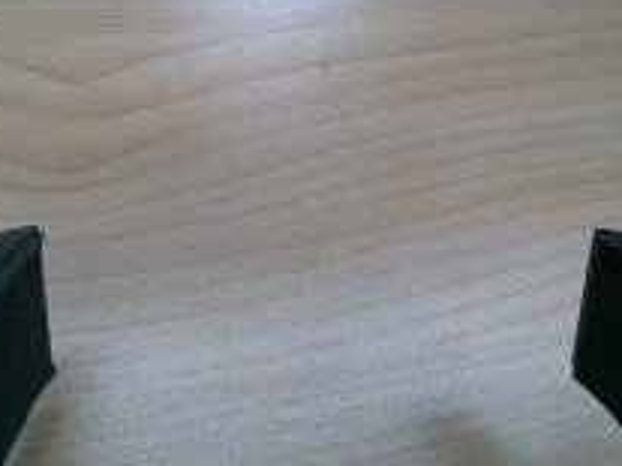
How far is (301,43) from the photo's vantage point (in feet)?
0.521

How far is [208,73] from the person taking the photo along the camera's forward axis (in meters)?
0.148

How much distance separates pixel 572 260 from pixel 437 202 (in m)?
0.030

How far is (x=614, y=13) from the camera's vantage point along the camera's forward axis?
0.187 metres

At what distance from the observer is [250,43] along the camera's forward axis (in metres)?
0.156

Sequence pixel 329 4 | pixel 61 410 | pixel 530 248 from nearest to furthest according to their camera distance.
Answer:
pixel 61 410 → pixel 530 248 → pixel 329 4

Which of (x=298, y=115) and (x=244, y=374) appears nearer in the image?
(x=244, y=374)

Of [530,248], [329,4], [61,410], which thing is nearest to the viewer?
[61,410]

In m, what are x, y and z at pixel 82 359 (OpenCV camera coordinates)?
(-0.039, 0.022, 0.108)

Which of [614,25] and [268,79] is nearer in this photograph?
[268,79]

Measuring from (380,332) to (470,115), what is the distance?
62 millimetres

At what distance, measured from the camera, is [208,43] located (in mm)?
153

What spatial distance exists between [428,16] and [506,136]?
41 mm

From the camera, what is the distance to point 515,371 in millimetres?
123

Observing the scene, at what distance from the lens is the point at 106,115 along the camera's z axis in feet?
0.449

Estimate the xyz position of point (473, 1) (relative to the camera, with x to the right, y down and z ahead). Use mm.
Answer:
(43, -62, 179)

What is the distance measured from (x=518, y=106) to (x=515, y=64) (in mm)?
14

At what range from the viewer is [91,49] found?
146mm

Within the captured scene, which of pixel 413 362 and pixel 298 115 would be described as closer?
pixel 413 362

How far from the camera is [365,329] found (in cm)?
12.2

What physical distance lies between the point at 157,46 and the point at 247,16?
2.5 centimetres

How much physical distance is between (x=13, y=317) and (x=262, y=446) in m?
0.049

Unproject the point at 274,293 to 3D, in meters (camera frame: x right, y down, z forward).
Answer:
(-0.007, 0.011, 0.122)
